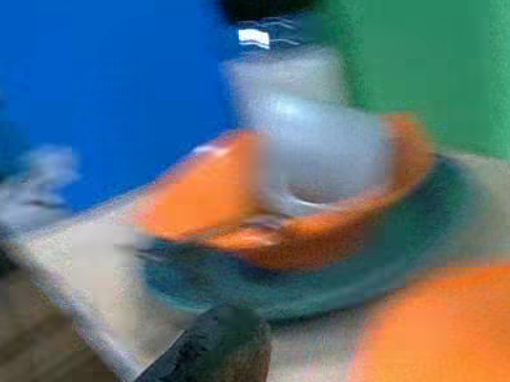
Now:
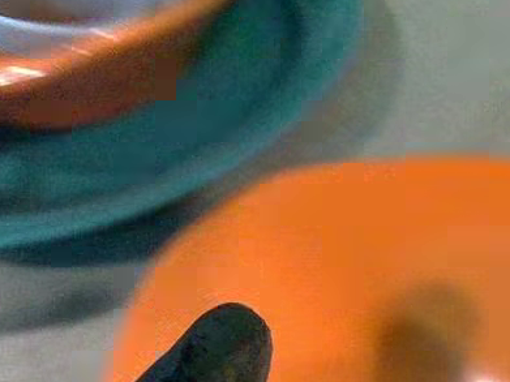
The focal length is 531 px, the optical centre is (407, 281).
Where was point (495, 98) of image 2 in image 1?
out of view
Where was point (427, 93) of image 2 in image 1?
out of view
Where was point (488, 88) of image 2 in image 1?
out of view
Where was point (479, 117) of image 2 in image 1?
out of view
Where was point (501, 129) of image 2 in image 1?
out of view
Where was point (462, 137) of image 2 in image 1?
out of view
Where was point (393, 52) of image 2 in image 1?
[494, 213]
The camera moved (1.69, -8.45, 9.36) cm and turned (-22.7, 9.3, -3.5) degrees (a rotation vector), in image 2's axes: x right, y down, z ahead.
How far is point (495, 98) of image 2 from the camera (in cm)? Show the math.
In image 1: out of view, so can't triangulate
Depth ≈ 22.4 cm
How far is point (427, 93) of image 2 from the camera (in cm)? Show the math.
In image 1: out of view, so can't triangulate
Depth ≈ 22.4 cm
